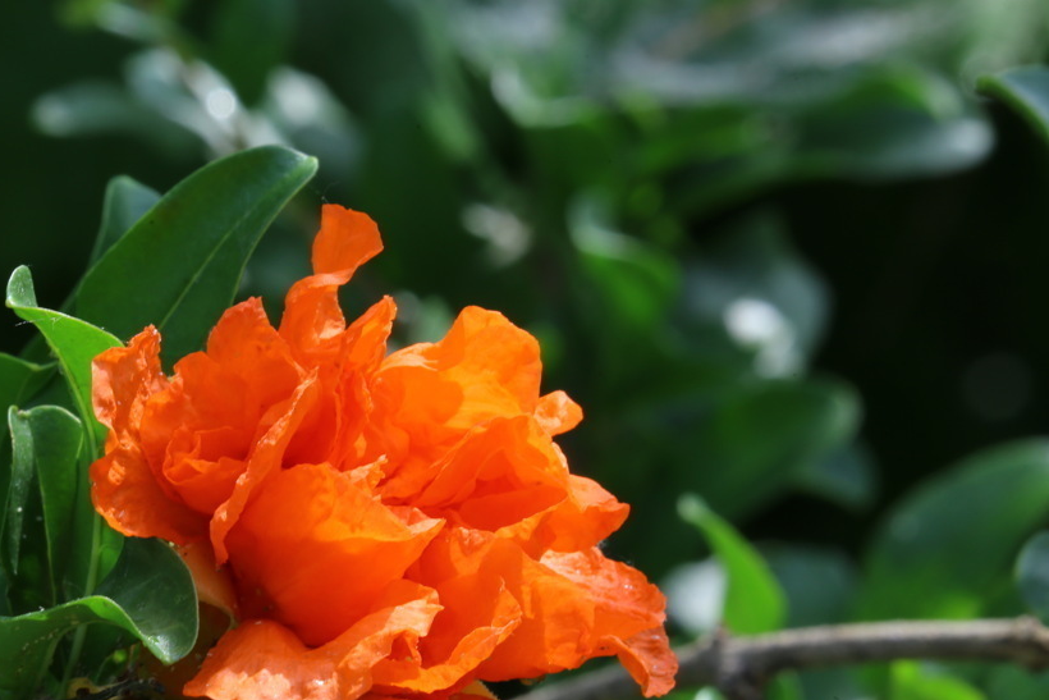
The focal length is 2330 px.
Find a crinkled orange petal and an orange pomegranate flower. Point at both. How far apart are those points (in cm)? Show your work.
Crinkled orange petal: pixel (305, 668), depth ~ 20.8 cm
Orange pomegranate flower: pixel (376, 515), depth ~ 21.0 cm
Offset across the image ~ 1.5 cm
Depth offset = 21.0 - 20.8 = 0.2 cm
Straight-line distance = sqrt(offset across the image**2 + depth offset**2) = sqrt(1.5**2 + 0.2**2) = 1.5 cm
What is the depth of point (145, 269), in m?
0.247
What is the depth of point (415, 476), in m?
0.221
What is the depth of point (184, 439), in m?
0.216
